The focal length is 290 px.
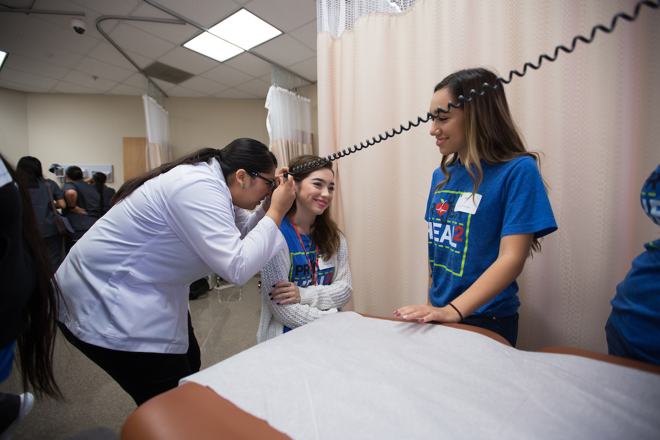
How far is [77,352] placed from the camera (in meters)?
2.16

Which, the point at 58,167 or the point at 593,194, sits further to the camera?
the point at 58,167

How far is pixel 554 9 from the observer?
107 centimetres

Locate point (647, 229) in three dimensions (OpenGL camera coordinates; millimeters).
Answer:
(1075, -33, -998)

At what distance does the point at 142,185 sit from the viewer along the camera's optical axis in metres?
0.94

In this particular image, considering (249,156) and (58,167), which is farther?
(58,167)

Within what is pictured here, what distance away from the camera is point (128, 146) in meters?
4.66

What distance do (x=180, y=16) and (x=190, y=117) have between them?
7.61ft

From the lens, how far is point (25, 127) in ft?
14.4

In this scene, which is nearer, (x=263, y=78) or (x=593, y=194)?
(x=593, y=194)

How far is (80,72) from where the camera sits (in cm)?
372

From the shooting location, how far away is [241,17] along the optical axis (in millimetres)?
2621

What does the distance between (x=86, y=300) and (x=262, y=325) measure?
21.6 inches

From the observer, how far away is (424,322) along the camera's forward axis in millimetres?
709

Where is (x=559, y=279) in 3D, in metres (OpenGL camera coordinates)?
(0.88, -0.23, -1.13)

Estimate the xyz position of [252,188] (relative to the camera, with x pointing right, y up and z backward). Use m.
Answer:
(-0.29, 0.12, -1.11)

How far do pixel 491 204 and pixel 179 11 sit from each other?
299 cm

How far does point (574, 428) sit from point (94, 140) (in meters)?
6.07

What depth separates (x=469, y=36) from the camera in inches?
50.3

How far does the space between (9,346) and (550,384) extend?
96 cm

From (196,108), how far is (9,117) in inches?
98.8

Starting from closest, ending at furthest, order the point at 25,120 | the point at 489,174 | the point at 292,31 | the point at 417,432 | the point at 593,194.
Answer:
1. the point at 417,432
2. the point at 489,174
3. the point at 593,194
4. the point at 292,31
5. the point at 25,120

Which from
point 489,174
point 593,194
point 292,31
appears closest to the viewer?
point 489,174
